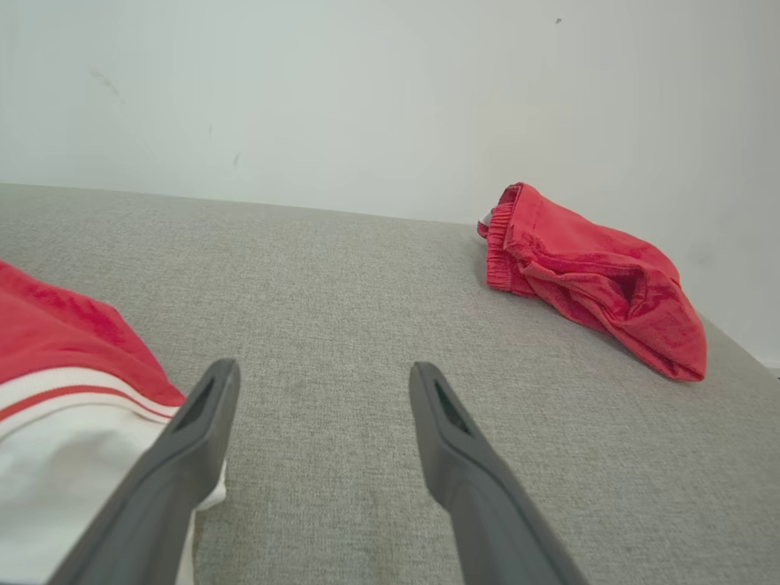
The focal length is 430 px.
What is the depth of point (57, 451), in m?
0.127
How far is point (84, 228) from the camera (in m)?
0.323
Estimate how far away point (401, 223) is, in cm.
42.2
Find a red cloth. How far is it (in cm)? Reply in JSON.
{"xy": [567, 261], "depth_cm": 27.3}
